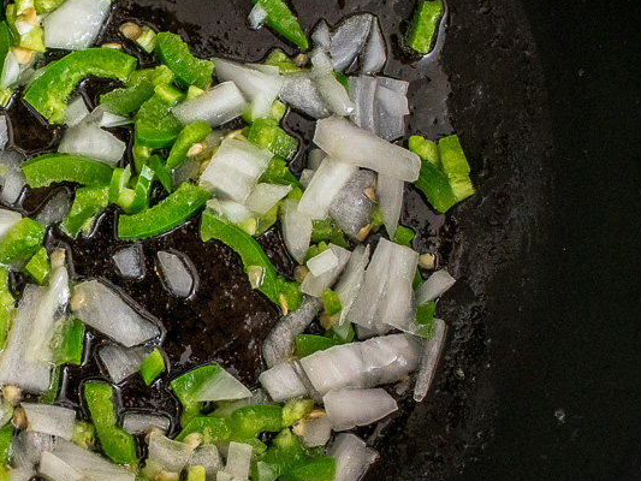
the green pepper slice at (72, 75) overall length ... 2.1 cm
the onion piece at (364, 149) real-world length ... 2.2 cm
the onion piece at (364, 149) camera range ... 18.4 cm
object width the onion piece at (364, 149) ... 0.7 cm
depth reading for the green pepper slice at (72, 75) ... 18.2 cm
